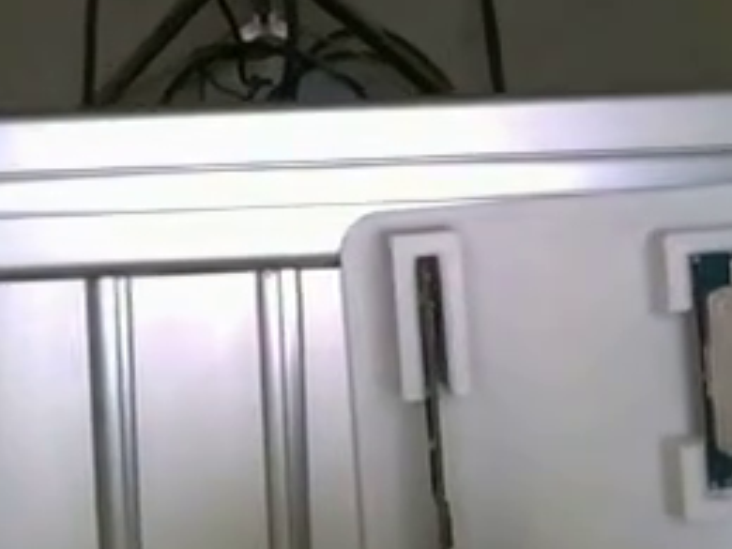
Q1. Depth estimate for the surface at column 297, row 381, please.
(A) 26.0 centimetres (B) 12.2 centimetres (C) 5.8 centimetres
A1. A

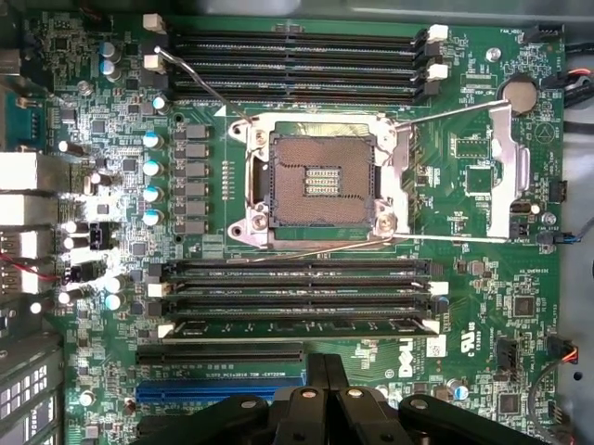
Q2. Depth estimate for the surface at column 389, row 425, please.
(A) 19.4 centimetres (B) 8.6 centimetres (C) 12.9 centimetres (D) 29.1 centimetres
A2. B

